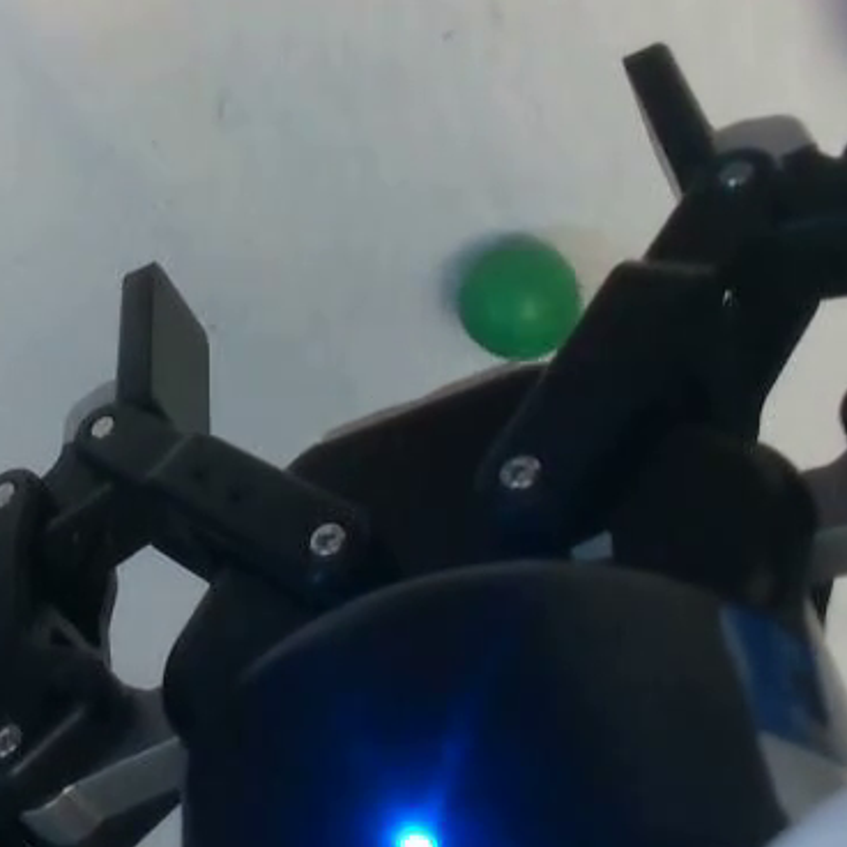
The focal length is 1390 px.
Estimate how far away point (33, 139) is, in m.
0.51
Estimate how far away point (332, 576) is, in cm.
13.6
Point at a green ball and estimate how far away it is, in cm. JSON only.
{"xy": [519, 304], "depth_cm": 48.6}
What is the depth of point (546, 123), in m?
0.48
